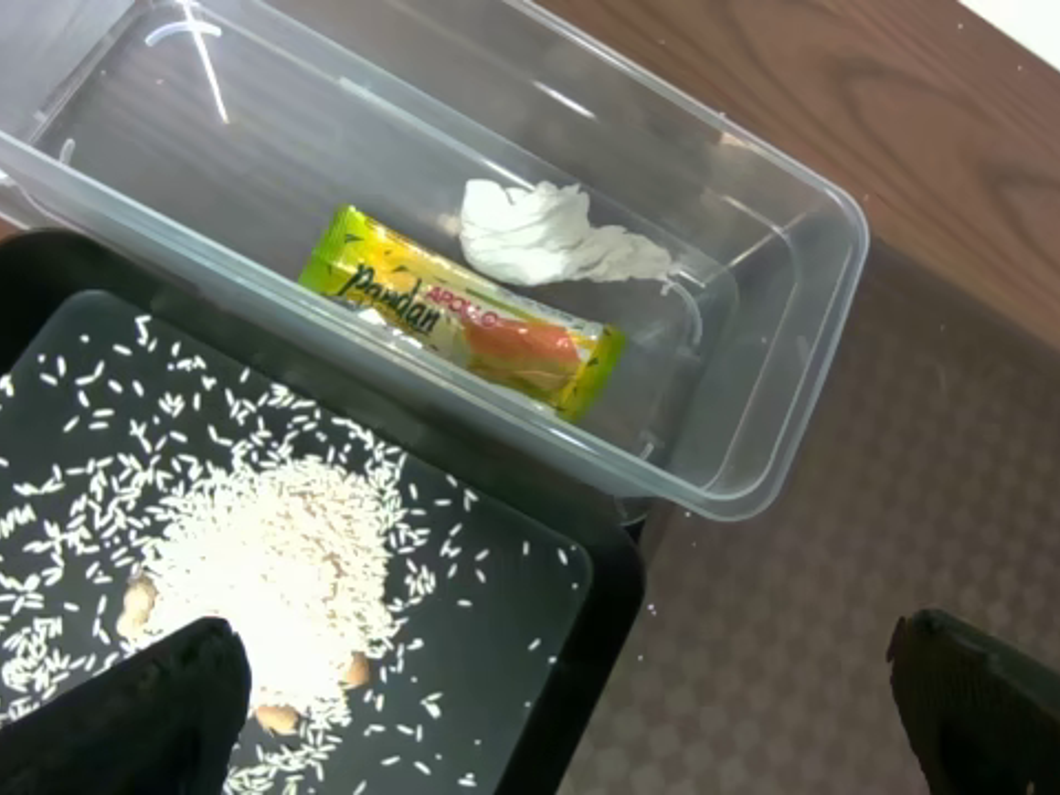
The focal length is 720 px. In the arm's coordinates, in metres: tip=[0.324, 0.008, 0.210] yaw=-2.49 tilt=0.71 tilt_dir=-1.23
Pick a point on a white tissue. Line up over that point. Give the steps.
White tissue: pixel (531, 241)
Spot straight below the gripper: (427, 583)
Offset right in the picture ~ 0.034 m
Offset up in the picture ~ 0.142 m
Picture right, in the arm's axes = (cos(yaw), sin(yaw)) = (cos(-2.49), sin(-2.49)) = (-0.795, -0.606)
Picture up, in the arm's axes = (-sin(yaw), cos(yaw)) = (0.606, -0.795)
Move = offset right * picture right + offset up * picture up = 0.034 * (-0.795, -0.606) + 0.142 * (0.606, -0.795) = (0.059, -0.133) m
New position = tip + move = (0.324, 0.008) + (0.059, -0.133) = (0.383, -0.125) m
Length of the move = sqrt(0.059**2 + (-0.133)**2) = 0.145 m
Lined up already (within 0.02 m)? 0.145 >= 0.02, so no
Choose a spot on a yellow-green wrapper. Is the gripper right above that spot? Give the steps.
Yellow-green wrapper: pixel (542, 352)
Spot straight below the gripper: (427, 583)
Offset right in the picture ~ 0.043 m
Offset up in the picture ~ 0.098 m
Picture right, in the arm's axes = (cos(yaw), sin(yaw)) = (cos(-2.49), sin(-2.49)) = (-0.795, -0.606)
Picture up, in the arm's axes = (-sin(yaw), cos(yaw)) = (0.606, -0.795)
Move = offset right * picture right + offset up * picture up = 0.043 * (-0.795, -0.606) + 0.098 * (0.606, -0.795) = (0.025, -0.104) m
New position = tip + move = (0.324, 0.008) + (0.025, -0.104) = (0.349, -0.096) m
Length of the move = sqrt(0.025**2 + (-0.104)**2) = 0.107 m
Lined up (within 0.02 m)? 0.107 >= 0.02, so no
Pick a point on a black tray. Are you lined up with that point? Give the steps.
Black tray: pixel (51, 285)
Spot straight below the gripper: (427, 583)
Offset right in the picture ~ -0.152 m
Offset up in the picture ~ 0.112 m
Picture right, in the arm's axes = (cos(yaw), sin(yaw)) = (cos(-2.49), sin(-2.49)) = (-0.795, -0.606)
Picture up, in the arm's axes = (-sin(yaw), cos(yaw)) = (0.606, -0.795)
Move = offset right * picture right + offset up * picture up = -0.152 * (-0.795, -0.606) + 0.112 * (0.606, -0.795) = (0.189, 0.003) m
New position = tip + move = (0.324, 0.008) + (0.189, 0.003) = (0.513, 0.011) m
Length of the move = sqrt(0.189**2 + 0.003**2) = 0.189 m
Lined up (within 0.02 m)? 0.189 >= 0.02, so no
